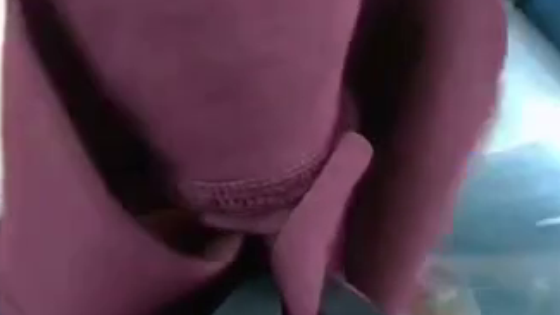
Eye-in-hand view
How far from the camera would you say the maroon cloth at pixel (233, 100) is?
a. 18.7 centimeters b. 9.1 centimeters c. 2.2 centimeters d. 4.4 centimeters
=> b
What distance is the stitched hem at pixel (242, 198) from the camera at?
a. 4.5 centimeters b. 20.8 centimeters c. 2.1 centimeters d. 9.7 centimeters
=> d
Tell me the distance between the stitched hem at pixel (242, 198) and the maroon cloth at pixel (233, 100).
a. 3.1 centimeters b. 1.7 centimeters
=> b
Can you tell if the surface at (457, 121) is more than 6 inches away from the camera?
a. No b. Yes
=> a
